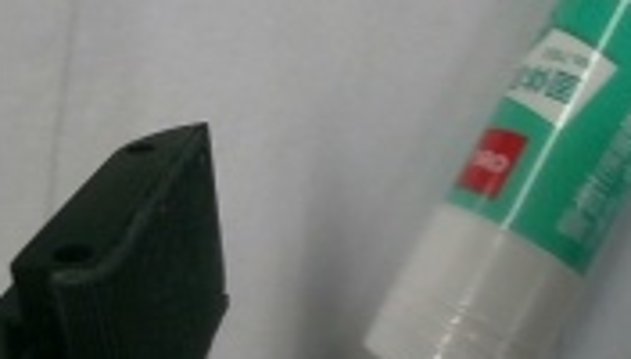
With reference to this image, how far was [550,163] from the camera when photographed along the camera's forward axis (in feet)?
0.37

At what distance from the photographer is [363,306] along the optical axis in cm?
13.5

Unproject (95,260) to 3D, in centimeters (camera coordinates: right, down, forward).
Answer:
(-2.1, 0.8, 7.8)

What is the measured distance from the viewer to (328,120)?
0.465 feet

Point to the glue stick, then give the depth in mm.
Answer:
[586,113], 112 mm

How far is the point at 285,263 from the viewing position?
0.456ft

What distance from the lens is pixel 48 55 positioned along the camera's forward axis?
0.497ft

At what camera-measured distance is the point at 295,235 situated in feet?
0.46

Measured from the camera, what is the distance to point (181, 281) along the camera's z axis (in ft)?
0.31

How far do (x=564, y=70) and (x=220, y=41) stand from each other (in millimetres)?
63

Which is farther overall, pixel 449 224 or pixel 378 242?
pixel 378 242

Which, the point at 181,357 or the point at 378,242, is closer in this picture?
the point at 181,357

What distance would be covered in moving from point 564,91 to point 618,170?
0.01 meters

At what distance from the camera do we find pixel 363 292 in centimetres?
13.6

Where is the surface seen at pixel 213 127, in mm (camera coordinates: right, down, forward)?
(-18, -9, 145)

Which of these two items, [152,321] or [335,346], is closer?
[152,321]

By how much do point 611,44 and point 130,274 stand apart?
0.253ft

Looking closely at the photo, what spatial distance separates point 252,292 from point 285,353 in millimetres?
12
